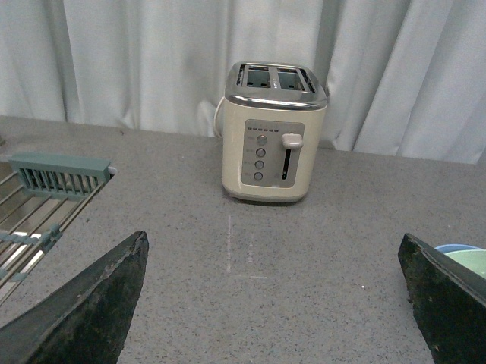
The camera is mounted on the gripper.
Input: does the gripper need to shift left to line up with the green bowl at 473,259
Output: no
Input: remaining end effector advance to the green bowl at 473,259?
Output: 192 mm
